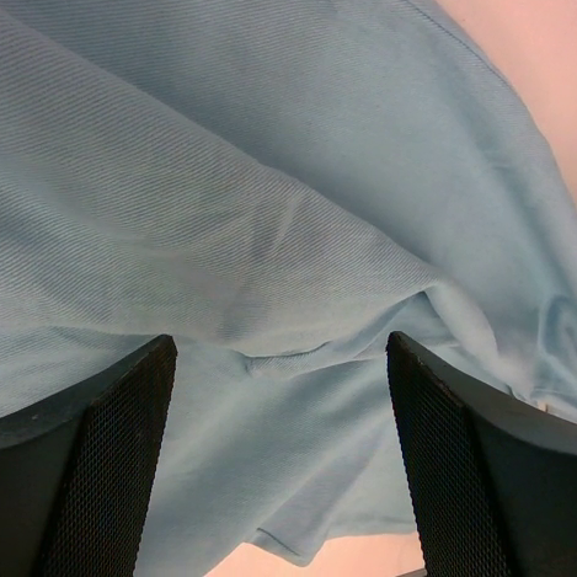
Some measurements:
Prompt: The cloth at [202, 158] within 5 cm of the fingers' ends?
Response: no

